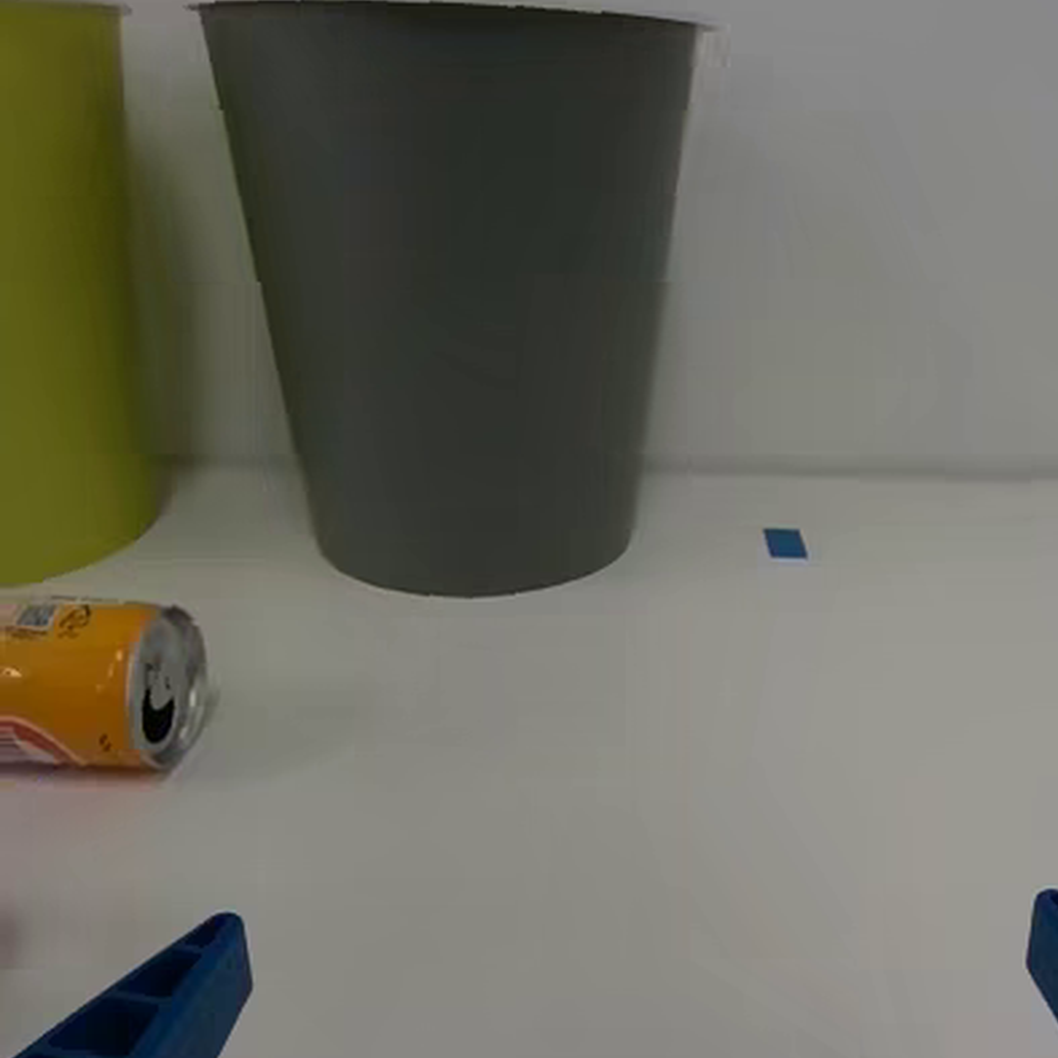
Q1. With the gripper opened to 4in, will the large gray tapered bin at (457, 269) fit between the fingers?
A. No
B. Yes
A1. A

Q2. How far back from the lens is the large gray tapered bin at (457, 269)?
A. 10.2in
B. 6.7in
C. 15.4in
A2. C

